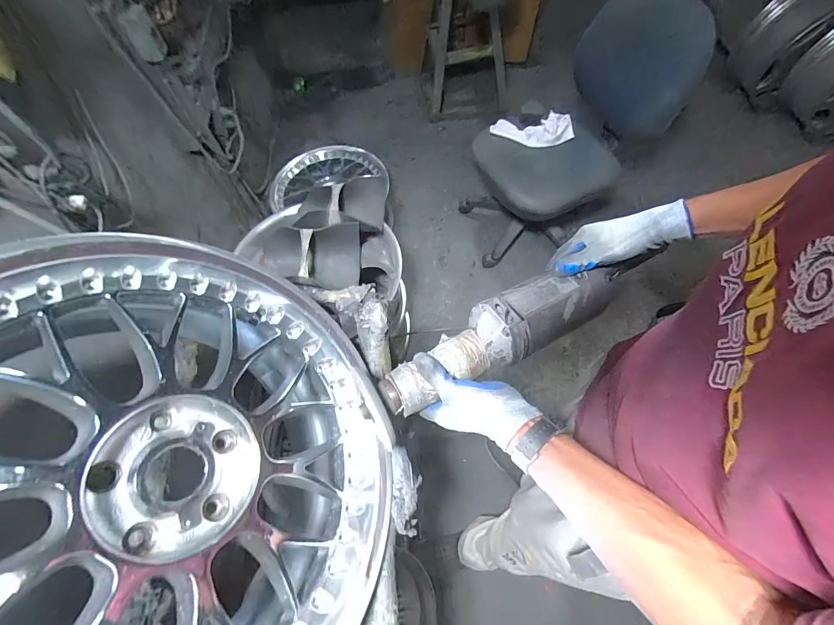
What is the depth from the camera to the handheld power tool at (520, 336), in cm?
49.8
